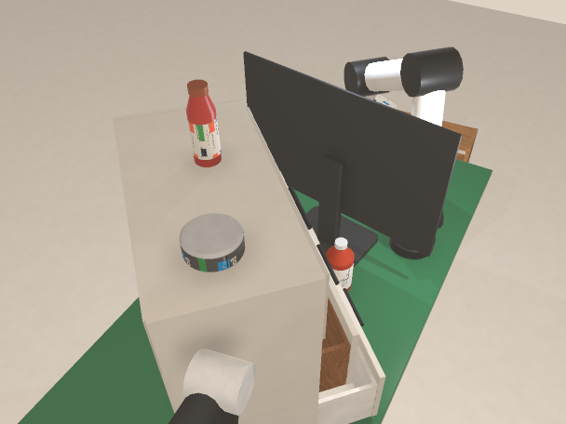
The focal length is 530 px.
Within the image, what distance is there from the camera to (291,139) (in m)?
1.35

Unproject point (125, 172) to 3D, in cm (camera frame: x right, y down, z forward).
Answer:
(-25.0, -6.3, 85.8)

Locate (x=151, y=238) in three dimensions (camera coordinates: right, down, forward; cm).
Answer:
(-18.4, 3.7, 74.8)

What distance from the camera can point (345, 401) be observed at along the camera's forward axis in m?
0.99

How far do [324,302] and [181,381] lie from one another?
231mm

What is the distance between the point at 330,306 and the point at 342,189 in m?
0.46

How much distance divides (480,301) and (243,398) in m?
2.02

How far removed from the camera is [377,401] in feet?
3.38

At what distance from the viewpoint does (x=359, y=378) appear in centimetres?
106.7

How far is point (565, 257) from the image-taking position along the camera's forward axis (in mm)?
2617

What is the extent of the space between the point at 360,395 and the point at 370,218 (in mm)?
472

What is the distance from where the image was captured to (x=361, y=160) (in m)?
1.23

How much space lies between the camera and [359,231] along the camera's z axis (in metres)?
1.47

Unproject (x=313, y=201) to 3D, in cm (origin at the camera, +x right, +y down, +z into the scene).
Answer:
(9.1, -3.2, 158.5)

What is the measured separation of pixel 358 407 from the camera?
102.7 cm

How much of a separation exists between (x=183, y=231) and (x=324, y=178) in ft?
2.14

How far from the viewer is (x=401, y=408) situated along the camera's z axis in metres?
2.04

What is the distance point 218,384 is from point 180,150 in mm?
417
